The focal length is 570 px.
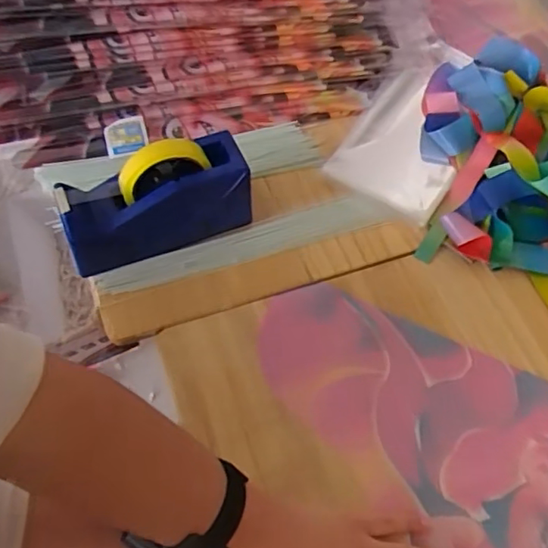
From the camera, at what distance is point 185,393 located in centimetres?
56.5

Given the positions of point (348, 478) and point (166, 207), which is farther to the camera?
point (166, 207)

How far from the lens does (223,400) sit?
0.565 metres

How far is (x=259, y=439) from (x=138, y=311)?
0.186 metres

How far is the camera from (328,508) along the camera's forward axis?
0.510 m

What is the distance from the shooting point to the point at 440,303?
0.655 m

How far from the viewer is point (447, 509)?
0.530 metres

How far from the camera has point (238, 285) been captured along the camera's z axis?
62.9 cm

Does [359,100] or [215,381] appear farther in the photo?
[359,100]

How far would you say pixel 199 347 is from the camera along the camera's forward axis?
1.942ft

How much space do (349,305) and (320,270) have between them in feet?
0.183

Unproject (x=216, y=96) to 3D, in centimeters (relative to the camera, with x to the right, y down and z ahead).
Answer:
(-7.5, -23.1, 74.0)

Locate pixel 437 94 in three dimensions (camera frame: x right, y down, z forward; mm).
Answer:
(220, -241, 767)

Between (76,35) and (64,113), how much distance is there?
0.303 feet

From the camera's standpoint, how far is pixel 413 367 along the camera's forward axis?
1.956ft

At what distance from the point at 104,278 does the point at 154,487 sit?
0.290 m

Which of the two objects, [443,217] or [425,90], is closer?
[443,217]

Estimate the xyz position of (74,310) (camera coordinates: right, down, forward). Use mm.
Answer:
(-251, 46, 716)

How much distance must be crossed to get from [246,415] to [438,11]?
64.4 centimetres

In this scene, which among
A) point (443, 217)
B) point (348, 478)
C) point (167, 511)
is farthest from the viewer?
point (443, 217)

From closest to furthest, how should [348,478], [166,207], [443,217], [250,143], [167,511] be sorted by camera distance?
[167,511] → [348,478] → [166,207] → [443,217] → [250,143]

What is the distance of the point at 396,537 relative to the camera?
50.5 cm

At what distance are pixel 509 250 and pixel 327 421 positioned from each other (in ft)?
0.989
